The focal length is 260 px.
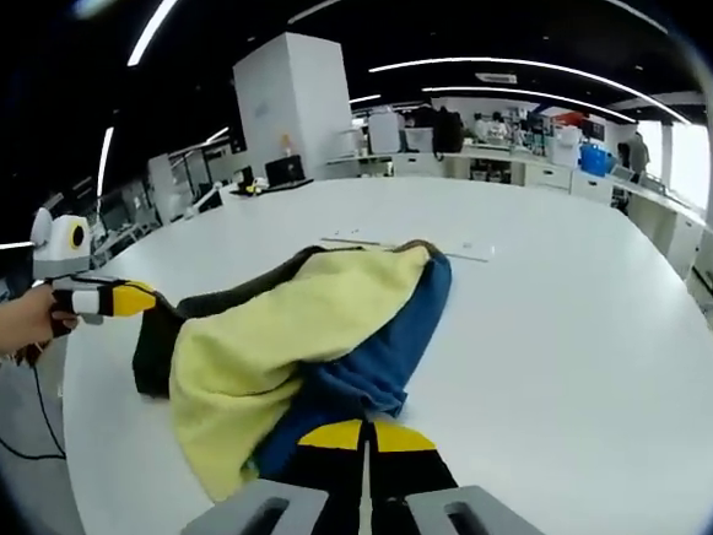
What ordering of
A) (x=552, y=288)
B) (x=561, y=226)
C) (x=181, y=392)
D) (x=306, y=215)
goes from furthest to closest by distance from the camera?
(x=306, y=215) → (x=561, y=226) → (x=552, y=288) → (x=181, y=392)

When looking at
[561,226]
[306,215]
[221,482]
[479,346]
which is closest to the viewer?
[221,482]

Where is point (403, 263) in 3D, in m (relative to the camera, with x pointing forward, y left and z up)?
(0.281, -0.051, 0.005)

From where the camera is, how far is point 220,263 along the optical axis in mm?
479

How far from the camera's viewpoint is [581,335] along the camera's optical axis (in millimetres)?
174

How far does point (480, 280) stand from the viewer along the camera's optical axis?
286 mm

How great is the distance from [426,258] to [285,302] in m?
0.170

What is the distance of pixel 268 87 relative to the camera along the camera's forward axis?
2.460m

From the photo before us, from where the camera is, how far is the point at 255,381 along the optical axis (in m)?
0.141

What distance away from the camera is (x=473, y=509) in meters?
0.038

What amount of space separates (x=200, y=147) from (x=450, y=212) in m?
6.558

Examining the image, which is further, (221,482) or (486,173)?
(486,173)

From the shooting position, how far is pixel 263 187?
122.6cm

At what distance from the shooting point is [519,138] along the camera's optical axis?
417.6 centimetres

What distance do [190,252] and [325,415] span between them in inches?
25.97

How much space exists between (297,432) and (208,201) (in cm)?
147.3

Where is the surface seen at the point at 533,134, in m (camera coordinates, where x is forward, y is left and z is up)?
(3.898, -3.515, 2.856)

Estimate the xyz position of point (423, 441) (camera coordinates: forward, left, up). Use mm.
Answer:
(78, -25, -63)

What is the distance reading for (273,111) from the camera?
260.1 centimetres

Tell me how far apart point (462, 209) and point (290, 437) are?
0.537 meters

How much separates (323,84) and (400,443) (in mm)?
3502

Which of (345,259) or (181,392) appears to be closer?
(181,392)

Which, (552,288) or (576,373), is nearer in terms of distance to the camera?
(576,373)
